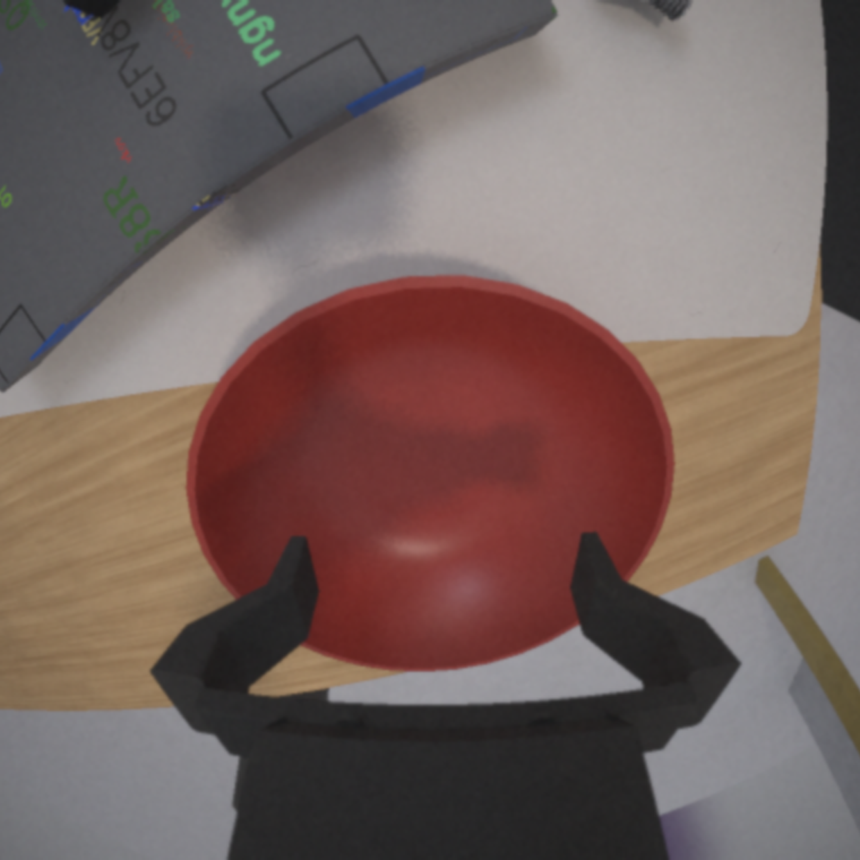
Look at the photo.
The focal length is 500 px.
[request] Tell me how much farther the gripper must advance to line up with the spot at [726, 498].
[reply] 8.6 cm.
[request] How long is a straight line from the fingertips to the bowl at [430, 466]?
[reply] 7.1 cm.
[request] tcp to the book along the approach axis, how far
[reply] 3.9 cm.
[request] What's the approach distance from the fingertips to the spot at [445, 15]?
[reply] 4.5 cm.
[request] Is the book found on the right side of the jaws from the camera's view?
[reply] No.
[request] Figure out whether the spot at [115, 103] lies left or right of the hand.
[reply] Left.
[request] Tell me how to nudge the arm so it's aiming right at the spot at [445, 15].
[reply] 0.0 cm to the right, 14.0 cm up.
